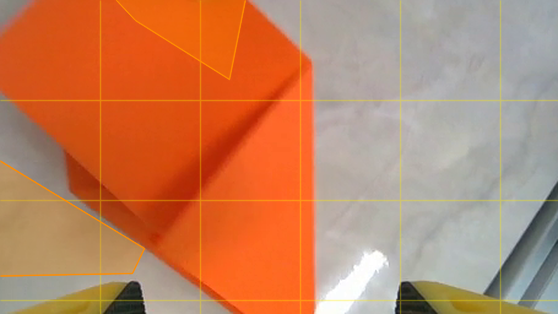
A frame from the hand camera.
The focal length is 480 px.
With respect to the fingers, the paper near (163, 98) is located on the left.
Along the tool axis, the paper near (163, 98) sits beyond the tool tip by 0.10 m.
